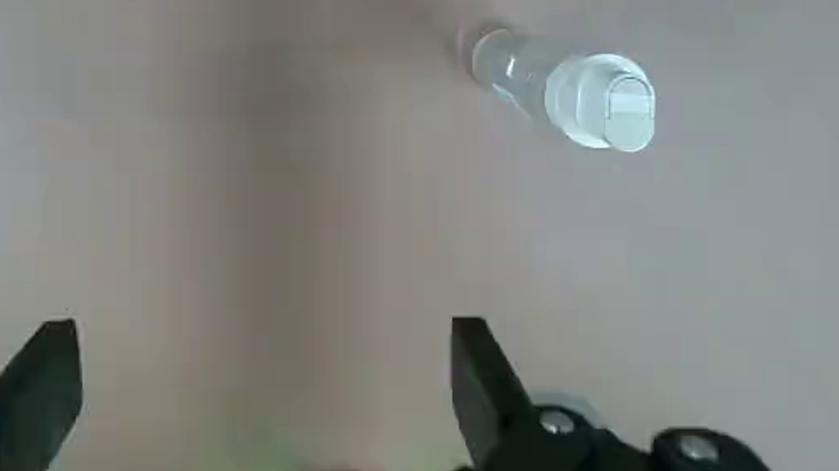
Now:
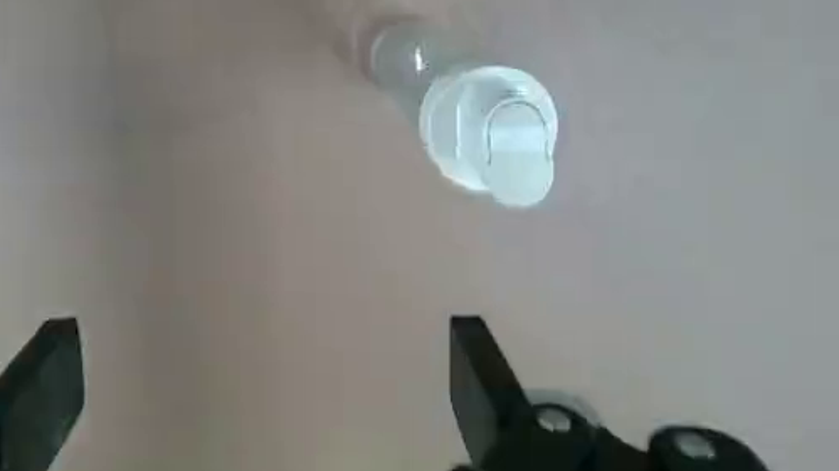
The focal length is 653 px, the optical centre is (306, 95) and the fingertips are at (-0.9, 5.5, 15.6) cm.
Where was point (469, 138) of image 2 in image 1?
[589, 106]
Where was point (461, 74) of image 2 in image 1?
[580, 59]
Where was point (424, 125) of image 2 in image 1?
[550, 97]
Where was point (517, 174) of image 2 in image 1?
[631, 128]
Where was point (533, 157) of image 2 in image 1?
[642, 117]
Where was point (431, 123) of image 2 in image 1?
[557, 95]
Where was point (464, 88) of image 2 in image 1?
[584, 68]
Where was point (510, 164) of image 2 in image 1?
[626, 120]
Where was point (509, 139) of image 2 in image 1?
[626, 103]
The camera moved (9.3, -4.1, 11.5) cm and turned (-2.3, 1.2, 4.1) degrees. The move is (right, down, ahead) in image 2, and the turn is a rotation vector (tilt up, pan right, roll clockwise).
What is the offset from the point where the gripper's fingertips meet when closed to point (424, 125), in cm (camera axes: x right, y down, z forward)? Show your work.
Same point in image 1: (550, 97)
Lens distortion: small
With the camera's turn undone = (550, 97) rotated by (2.3, -1.2, -4.1) degrees = (533, 54)
Parallax in x = 533 - 424 = 109 px
Pixels from centre = 533 - 306 = 227 px
Depth = (focal length * move right - pixels from centre * move ahead) / parallax = (653 * 9.3 - 227 * 11.5) / 109 = (6072.9 - 2610.5) / 109 = 3462.4 / 109 = 31.8 cm
Right of the camera = (x - centre x) * depth / focal length = (424 - 306) * 31.8 / 653 = 5.7 cm
Down from the camera = (y - centre y) * depth / focal length = (125 - 95) * 31.8 / 653 = 1.5 cm
From the fingertips = (right, down, depth) - fingertips = (5.7, 1.5, 31.8) - (-0.9, 5.5, 15.6) = (6.6, -4.0, 16.2) cm
Between the fingers? no
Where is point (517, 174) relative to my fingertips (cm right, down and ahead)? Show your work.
Same point in image 1: (631, 128)
Lens distortion: small
With the camera's turn undone = (631, 128) rotated by (2.3, -1.2, -4.1) degrees = (615, 79)
Parallax in x = 615 - 517 = 98 px
Pixels from centre = 615 - 306 = 309 px
Depth = (focal length * move right - pixels from centre * move ahead) / parallax = (653 * 9.3 - 309 * 11.5) / 98 = (6072.9 - 3553.5) / 98 = 2519.4 / 98 = 25.7 cm
Right of the camera = (x - centre x) * depth / focal length = (517 - 306) * 25.7 / 653 = 8.3 cm
Down from the camera = (y - centre y) * depth / focal length = (174 - 95) * 25.7 / 653 = 3.1 cm
From the fingertips = (right, down, depth) - fingertips = (8.3, 3.1, 25.7) - (-0.9, 5.5, 15.6) = (9.2, -2.4, 10.1) cm
Between the fingers? no
